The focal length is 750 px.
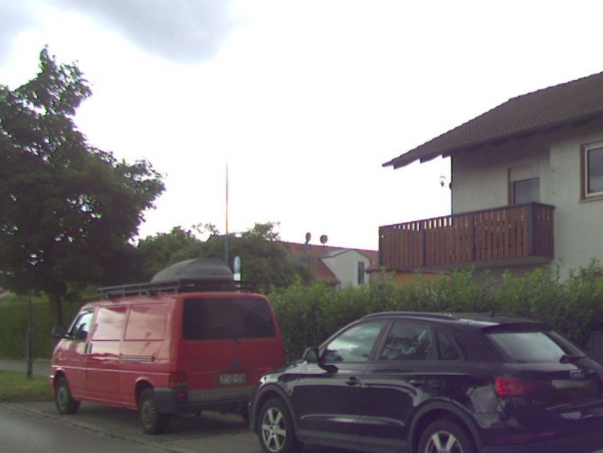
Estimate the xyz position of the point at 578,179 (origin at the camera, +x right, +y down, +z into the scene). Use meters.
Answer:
(6.19, -1.08, 16.31)

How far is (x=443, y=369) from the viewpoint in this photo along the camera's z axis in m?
6.20

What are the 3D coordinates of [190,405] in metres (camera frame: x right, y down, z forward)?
(-1.41, 2.27, 10.14)

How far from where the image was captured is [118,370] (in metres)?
11.3

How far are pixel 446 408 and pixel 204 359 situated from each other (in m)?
4.69

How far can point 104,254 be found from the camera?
54.9ft

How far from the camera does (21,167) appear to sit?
16.5 m

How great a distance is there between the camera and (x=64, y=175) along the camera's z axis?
53.5ft

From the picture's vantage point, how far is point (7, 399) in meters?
16.1

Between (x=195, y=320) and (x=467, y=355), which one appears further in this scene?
(x=195, y=320)

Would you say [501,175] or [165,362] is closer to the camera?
[165,362]

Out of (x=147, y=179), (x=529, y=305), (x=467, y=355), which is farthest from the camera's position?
(x=147, y=179)

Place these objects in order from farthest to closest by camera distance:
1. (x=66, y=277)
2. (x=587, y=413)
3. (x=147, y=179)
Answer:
1. (x=147, y=179)
2. (x=66, y=277)
3. (x=587, y=413)

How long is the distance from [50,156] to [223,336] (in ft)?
26.8

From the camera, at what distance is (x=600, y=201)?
15.8 metres

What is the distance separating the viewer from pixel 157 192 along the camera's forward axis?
1810 centimetres

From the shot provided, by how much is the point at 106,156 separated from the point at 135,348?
25.7 feet

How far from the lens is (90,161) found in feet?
58.2

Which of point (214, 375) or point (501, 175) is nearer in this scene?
point (214, 375)

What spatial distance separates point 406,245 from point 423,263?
2.82 feet

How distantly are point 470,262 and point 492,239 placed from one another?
0.78 metres

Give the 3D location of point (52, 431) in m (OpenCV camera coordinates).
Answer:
(-3.60, 2.98, 11.90)

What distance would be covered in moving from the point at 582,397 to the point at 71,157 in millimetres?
13530
